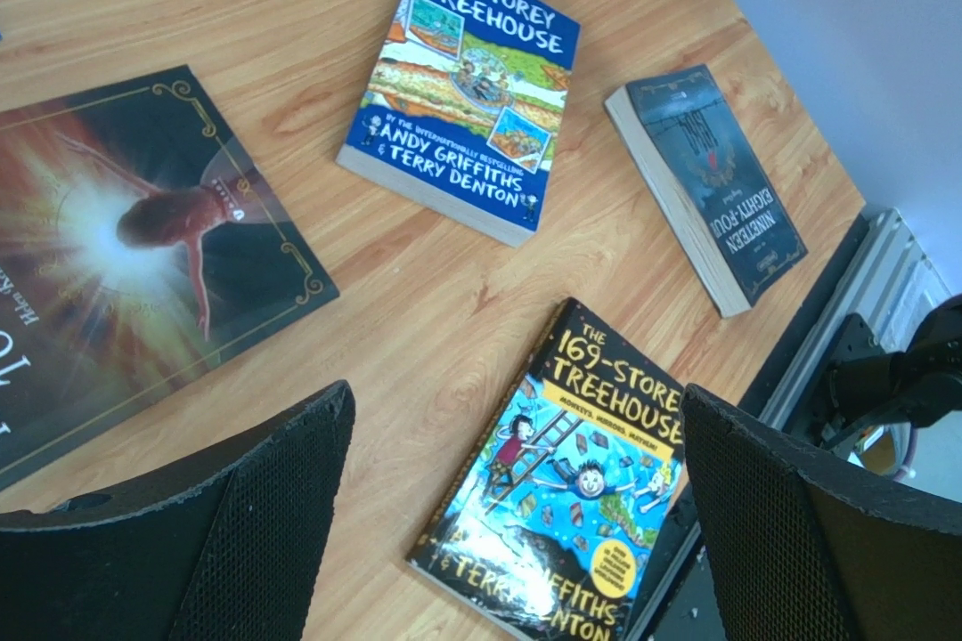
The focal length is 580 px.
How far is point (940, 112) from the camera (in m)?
0.618
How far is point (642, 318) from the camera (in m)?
0.450
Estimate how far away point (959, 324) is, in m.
0.434
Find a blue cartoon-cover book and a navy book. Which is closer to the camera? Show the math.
Blue cartoon-cover book: pixel (535, 541), depth ≈ 33.2 cm
Navy book: pixel (674, 118), depth ≈ 49.7 cm
Compare the depths: 33.2 < 49.7
Closer to the camera: blue cartoon-cover book
